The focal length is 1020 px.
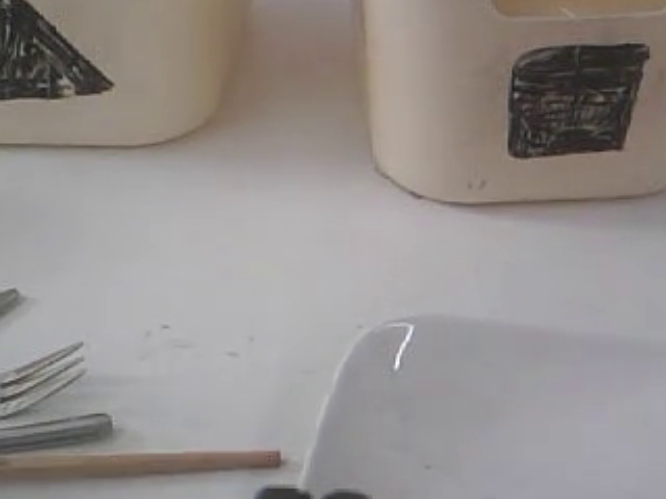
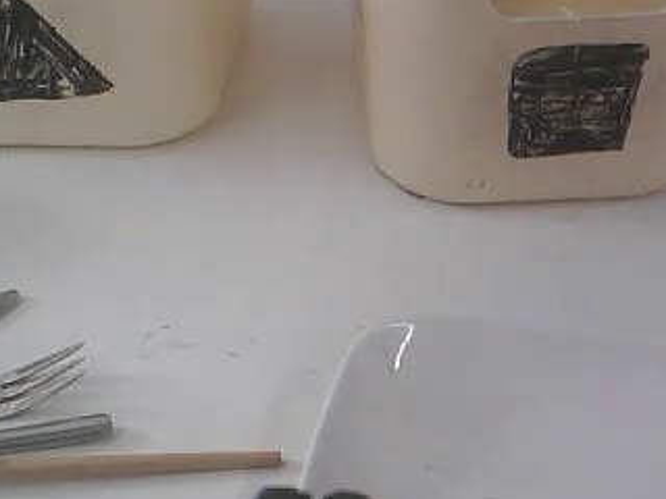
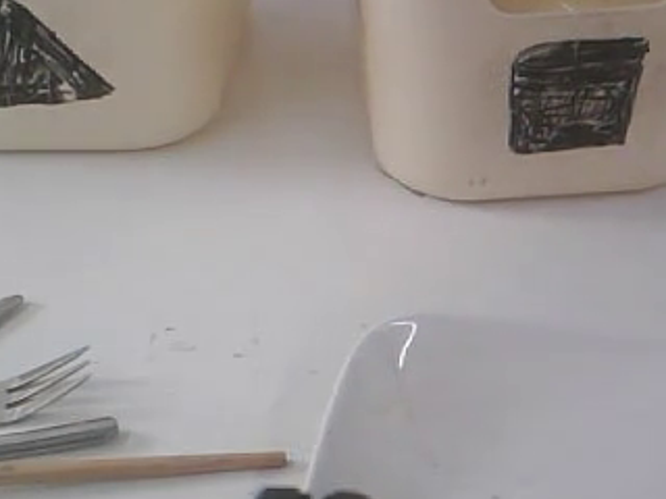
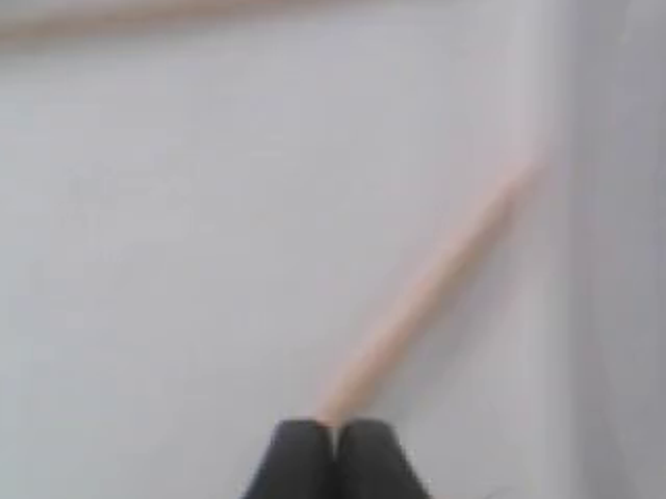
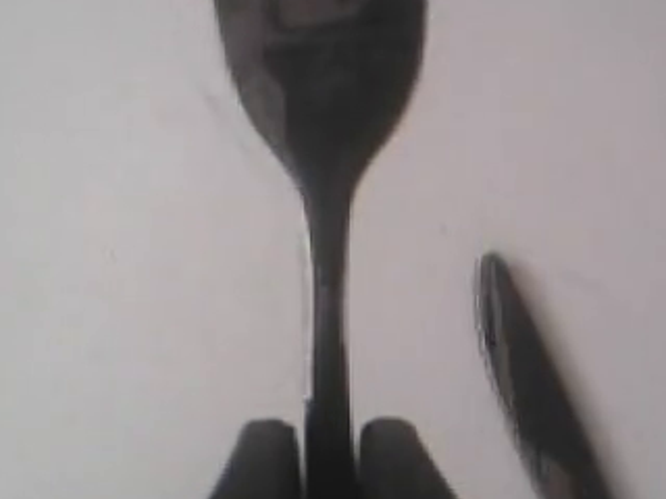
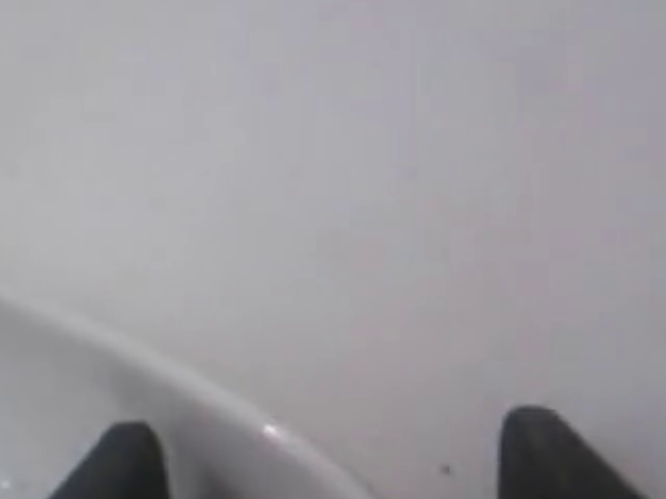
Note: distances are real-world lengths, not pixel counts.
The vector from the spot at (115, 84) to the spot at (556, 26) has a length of 0.058 m.
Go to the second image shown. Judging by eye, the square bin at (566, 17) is 0.420 m from the camera.
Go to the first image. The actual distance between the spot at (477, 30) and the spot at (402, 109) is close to 0.059 m.
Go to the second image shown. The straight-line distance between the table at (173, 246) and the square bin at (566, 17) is 0.200 m.
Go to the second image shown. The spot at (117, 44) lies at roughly 0.505 m from the camera.
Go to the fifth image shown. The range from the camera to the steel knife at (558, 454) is 0.251 m.
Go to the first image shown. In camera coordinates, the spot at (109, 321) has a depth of 0.431 m.
